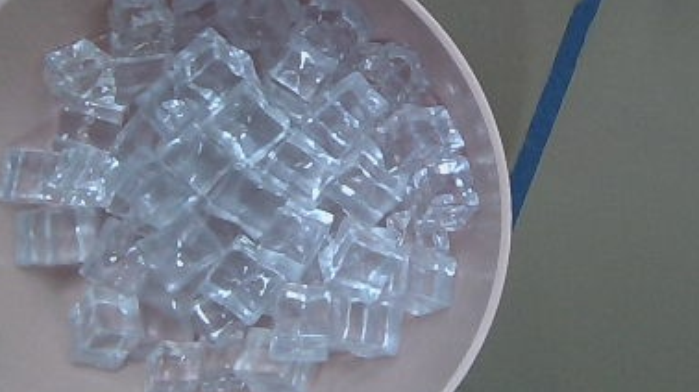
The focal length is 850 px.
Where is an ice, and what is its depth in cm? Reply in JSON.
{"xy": [56, 237], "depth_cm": 33.2}
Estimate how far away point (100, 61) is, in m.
0.331
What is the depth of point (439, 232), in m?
0.336
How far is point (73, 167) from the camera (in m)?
0.329
